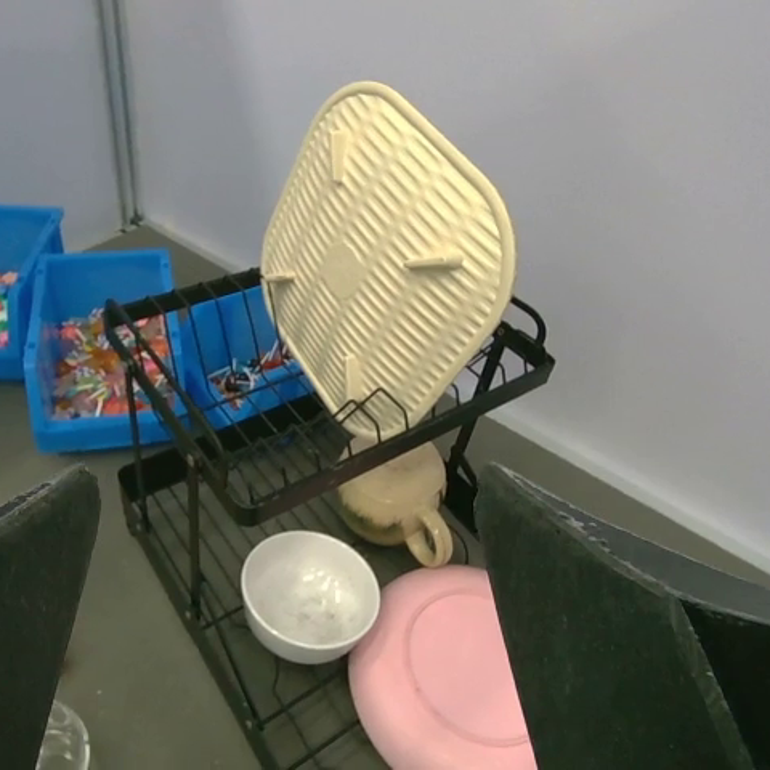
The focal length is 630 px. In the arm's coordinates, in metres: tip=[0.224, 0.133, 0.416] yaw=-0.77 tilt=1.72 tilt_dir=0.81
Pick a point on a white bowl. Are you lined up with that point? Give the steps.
White bowl: pixel (312, 597)
Going straight down, the gripper lands: below the image
Gap right in the image ≈ 0.050 m
Gap up in the image ≈ 0.188 m
Image right, in the arm's axes = (cos(yaw), sin(yaw)) = (cos(-0.77), sin(-0.77)) = (0.718, -0.696)
Image up, in the arm's axes = (-sin(yaw), cos(yaw)) = (0.696, 0.718)
Move = gap right · image right + gap up · image up = 0.050 · (0.718, -0.696) + 0.188 · (0.696, 0.718) = (0.167, 0.100) m
Target = tip + move = (0.224, 0.133) + (0.167, 0.100) = (0.391, 0.233) m
Distance to move = √(0.167² + 0.100²) = 0.195 m
Lined up (within 0.02 m)? 0.195 ≥ 0.02, so no
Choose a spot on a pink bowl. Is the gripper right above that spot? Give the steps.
Pink bowl: pixel (433, 688)
Going straight down, the gripper lands: below the image
Gap right in the image ≈ 0.137 m
Gap up in the image ≈ 0.103 m
Image right, in the arm's axes = (cos(yaw), sin(yaw)) = (cos(-0.77), sin(-0.77)) = (0.718, -0.696)
Image up, in the arm's axes = (-sin(yaw), cos(yaw)) = (0.696, 0.718)
Move = gap right · image right + gap up · image up = 0.137 · (0.718, -0.696) + 0.103 · (0.696, 0.718) = (0.170, -0.021) m
Target = tip + move = (0.224, 0.133) + (0.170, -0.021) = (0.394, 0.112) m
Distance to move = √(0.170² + (-0.021)²) = 0.171 m
Lined up (within 0.02 m)? 0.171 ≥ 0.02, so no
